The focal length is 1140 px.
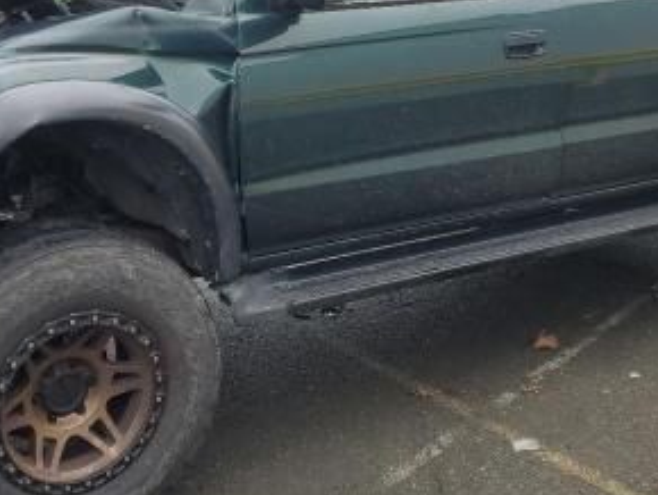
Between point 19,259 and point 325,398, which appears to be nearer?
point 19,259

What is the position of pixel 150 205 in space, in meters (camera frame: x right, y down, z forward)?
(-0.52, -0.12, 3.33)

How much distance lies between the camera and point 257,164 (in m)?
3.36

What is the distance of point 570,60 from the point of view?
3897 millimetres

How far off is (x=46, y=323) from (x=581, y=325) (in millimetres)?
2594

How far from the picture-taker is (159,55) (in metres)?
3.19

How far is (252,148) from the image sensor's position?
334 centimetres

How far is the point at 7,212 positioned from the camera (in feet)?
10.5

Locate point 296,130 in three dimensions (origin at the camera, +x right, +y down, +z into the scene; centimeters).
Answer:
(-10, -35, 339)

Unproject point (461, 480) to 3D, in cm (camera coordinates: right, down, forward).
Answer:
(41, 72, 359)

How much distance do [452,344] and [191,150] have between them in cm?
188

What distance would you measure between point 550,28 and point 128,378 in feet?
5.97

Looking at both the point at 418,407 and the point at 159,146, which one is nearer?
the point at 159,146

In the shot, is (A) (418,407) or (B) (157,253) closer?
(B) (157,253)

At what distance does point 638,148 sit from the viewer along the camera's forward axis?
4214mm

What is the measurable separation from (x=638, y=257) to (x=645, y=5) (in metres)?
1.94

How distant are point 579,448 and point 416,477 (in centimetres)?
58

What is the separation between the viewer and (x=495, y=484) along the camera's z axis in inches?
140

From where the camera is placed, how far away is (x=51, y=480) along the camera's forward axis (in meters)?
3.11

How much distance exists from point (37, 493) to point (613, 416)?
2000 millimetres

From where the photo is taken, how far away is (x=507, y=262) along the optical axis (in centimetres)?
391
